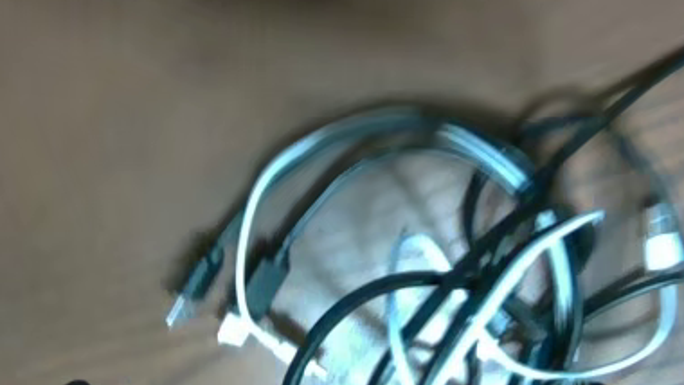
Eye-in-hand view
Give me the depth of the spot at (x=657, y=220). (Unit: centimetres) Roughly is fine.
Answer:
23 cm
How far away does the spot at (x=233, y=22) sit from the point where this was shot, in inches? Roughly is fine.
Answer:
9 in
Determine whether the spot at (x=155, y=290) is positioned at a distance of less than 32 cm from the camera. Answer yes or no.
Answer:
Yes
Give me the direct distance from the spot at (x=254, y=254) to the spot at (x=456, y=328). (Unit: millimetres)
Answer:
84 mm
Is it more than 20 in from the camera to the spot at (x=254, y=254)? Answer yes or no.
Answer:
No
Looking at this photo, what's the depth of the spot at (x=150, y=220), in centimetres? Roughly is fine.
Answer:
23 cm
